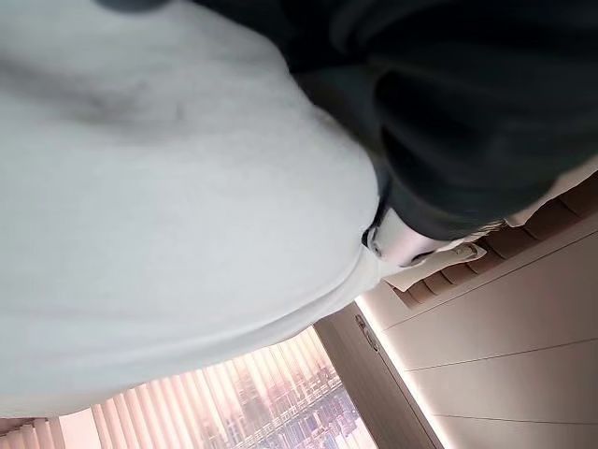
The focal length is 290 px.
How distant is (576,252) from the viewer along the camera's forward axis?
1.023 metres

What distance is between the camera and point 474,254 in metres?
1.203

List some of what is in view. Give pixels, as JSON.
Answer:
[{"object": "duvet", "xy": [168, 205]}]
